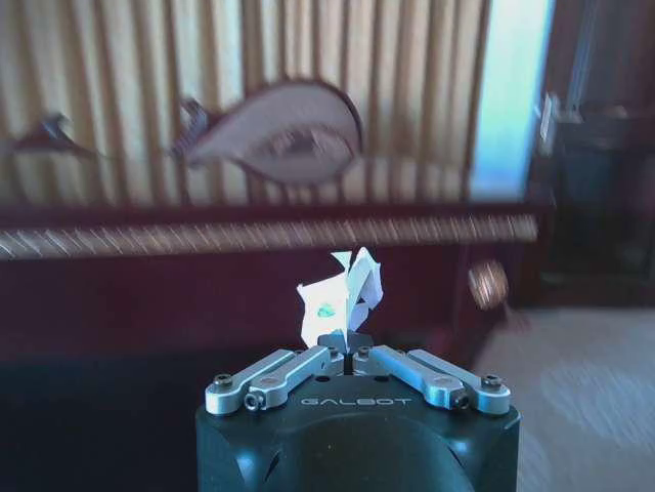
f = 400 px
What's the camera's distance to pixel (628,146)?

156.5 centimeters

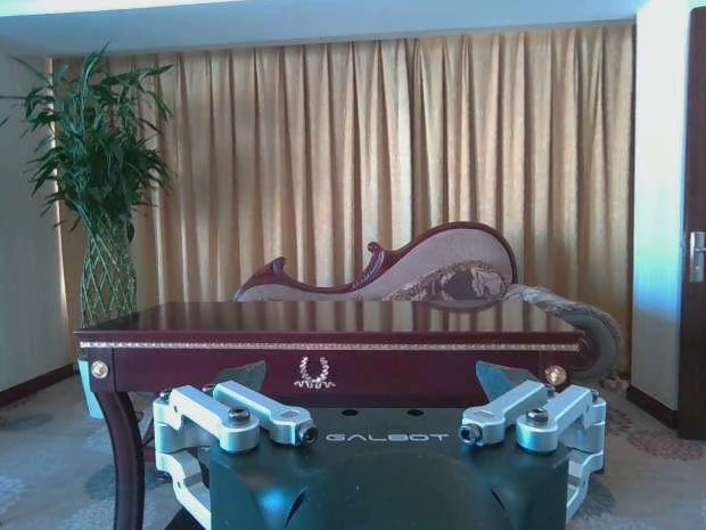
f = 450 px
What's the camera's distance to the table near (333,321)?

113.1 centimeters

